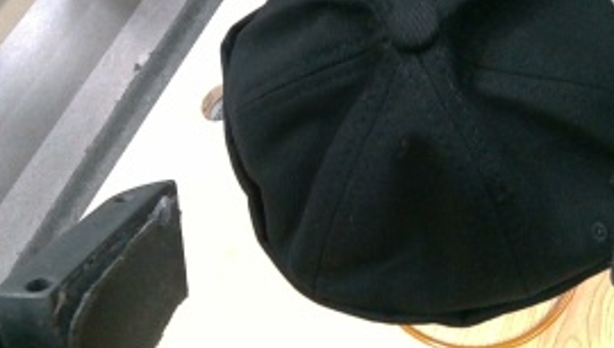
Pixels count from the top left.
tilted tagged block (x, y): tilted tagged block not visible
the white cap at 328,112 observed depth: white cap not found
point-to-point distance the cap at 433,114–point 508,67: 3.5 centimetres
